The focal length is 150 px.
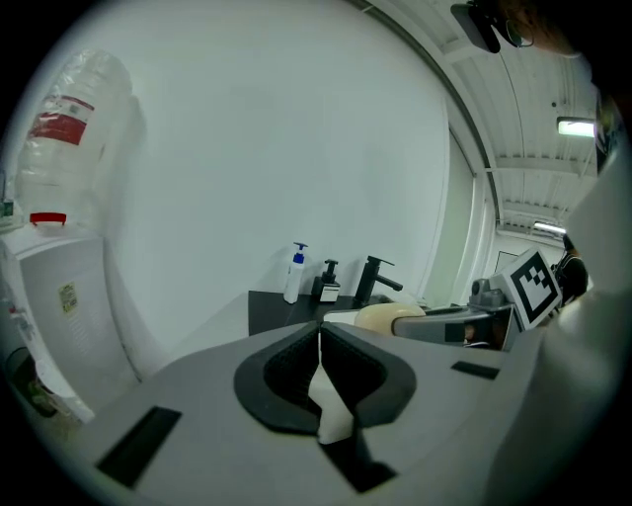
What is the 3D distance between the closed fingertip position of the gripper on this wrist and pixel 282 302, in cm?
31.2

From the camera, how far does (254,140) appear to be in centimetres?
33.6

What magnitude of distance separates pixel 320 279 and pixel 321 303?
0.253 ft

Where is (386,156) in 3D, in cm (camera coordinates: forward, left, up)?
(51.9, -28.8, 38.5)

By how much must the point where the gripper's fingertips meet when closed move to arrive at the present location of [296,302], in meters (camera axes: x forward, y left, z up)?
(0.301, 0.064, -0.097)

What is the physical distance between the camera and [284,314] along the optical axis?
1.114ft

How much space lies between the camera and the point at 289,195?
0.41 metres

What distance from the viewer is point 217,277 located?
36.9 cm

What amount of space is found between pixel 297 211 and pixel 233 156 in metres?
0.23

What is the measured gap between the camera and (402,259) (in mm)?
670

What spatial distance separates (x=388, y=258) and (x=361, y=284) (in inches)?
8.18

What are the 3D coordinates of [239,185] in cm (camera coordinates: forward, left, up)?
(34.9, 20.2, 17.2)

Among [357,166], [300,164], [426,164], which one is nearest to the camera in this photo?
[300,164]

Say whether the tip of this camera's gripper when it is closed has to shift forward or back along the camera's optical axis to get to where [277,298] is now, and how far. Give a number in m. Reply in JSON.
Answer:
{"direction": "forward", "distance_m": 0.292}

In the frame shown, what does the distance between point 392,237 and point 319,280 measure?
1.268 feet

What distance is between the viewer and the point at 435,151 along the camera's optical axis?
2.188 ft

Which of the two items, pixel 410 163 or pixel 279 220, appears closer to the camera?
pixel 279 220

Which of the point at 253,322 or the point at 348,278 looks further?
the point at 348,278

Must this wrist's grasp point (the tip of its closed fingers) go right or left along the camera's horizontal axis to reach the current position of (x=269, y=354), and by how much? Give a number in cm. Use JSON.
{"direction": "left", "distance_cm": 3.0}

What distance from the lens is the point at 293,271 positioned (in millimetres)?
390

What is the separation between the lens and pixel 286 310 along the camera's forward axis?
0.36 m

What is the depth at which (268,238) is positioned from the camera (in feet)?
1.34

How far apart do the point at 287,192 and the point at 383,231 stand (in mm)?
410

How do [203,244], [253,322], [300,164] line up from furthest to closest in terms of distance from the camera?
[300,164] → [203,244] → [253,322]

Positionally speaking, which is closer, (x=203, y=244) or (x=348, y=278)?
(x=203, y=244)

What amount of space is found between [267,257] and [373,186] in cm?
45.8

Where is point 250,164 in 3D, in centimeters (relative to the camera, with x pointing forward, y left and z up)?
(34.8, 17.6, 23.0)
